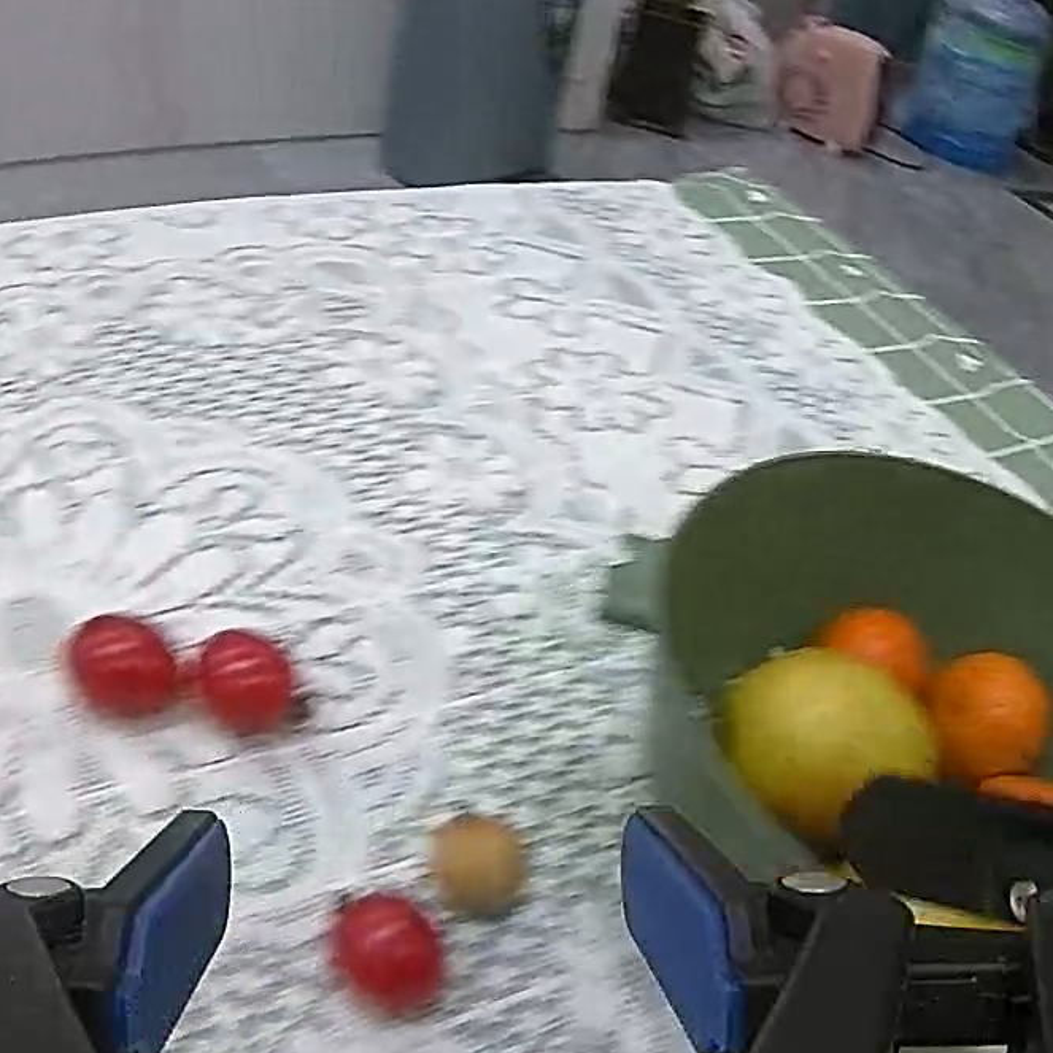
Side to side, the width of the small tan-brown round fruit @ (474, 861) is about 2.6 centimeters.
The distance from the camera to the small red round fruit @ (383, 952) is 27.8 centimeters.
The distance from the small red round fruit @ (383, 952) to the small tan-brown round fruit @ (474, 861) is 3.9 centimeters.
